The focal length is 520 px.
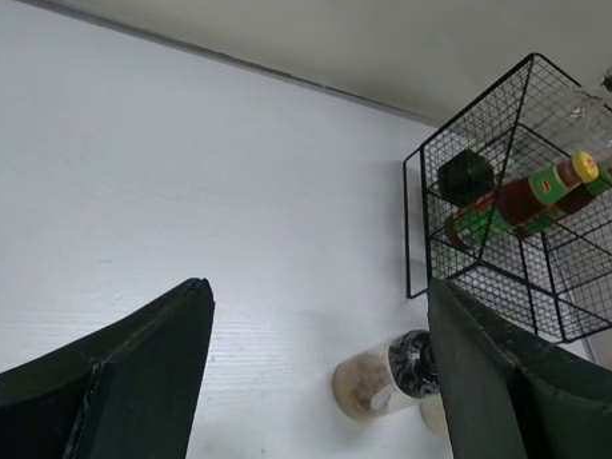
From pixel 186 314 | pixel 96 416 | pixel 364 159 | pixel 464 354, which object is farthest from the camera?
pixel 364 159

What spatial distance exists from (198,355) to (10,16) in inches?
20.07

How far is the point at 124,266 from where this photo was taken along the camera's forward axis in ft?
1.506

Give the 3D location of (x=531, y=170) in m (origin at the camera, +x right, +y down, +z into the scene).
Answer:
(0.278, -0.073, 0.624)

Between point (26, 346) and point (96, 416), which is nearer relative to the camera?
point (96, 416)

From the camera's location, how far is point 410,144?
77.4cm

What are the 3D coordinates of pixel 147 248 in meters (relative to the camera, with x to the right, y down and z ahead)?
(-0.142, 0.017, 0.477)

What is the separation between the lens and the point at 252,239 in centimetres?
54.2

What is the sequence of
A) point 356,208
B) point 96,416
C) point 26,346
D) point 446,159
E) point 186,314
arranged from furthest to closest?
point 446,159 → point 356,208 → point 26,346 → point 186,314 → point 96,416

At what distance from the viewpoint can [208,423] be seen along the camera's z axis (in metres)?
0.435

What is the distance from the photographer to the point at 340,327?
551 mm

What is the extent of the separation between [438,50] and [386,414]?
1.648 ft

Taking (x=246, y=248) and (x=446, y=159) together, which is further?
(x=446, y=159)

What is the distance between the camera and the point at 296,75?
28.36 inches

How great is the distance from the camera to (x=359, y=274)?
1.966ft

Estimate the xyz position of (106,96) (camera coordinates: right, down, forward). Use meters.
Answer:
(-0.197, -0.132, 0.529)

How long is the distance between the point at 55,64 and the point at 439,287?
1.645 feet

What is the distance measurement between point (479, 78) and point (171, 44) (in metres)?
0.469

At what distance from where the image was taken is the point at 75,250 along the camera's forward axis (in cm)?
44.3

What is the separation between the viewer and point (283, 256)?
55.3cm

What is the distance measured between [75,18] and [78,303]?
0.309m

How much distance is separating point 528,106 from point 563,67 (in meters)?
0.286

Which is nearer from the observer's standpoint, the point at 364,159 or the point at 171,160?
the point at 171,160
